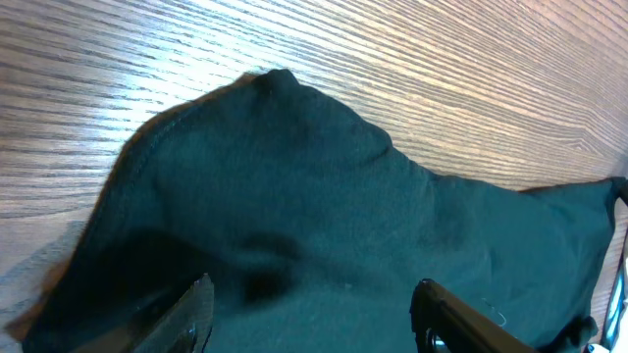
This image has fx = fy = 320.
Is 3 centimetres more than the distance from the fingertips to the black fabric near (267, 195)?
nope

